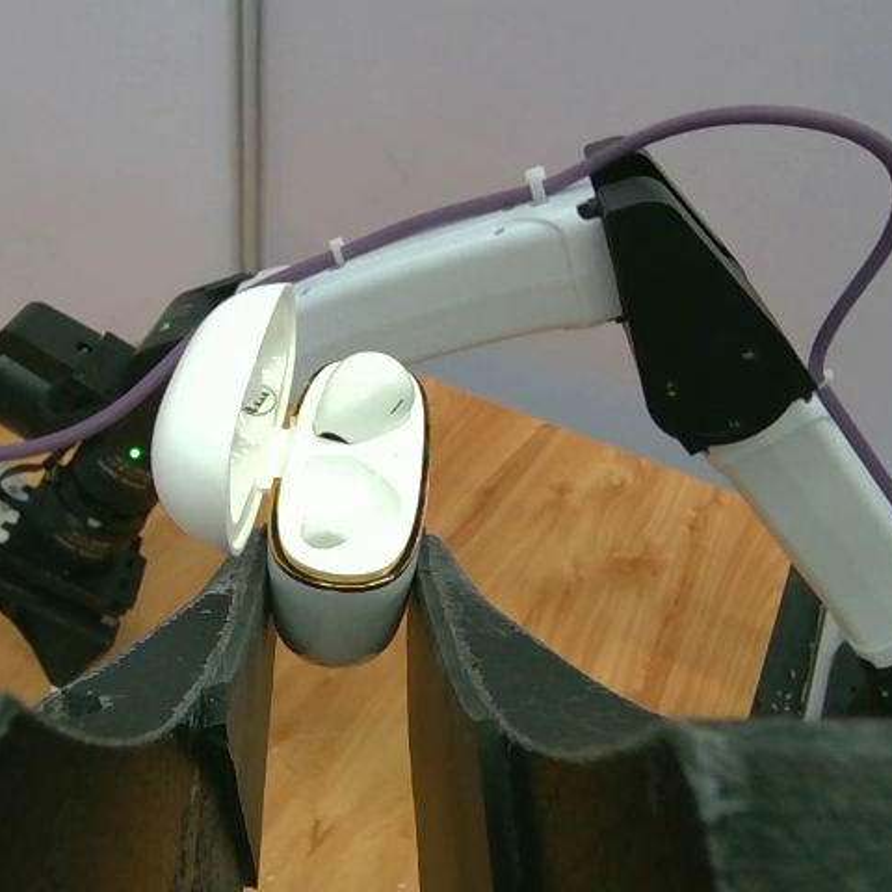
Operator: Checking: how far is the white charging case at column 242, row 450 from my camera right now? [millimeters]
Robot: 116
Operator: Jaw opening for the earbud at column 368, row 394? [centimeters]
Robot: 1.4
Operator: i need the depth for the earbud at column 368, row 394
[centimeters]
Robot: 13.3
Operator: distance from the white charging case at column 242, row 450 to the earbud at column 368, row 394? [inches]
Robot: 1.1
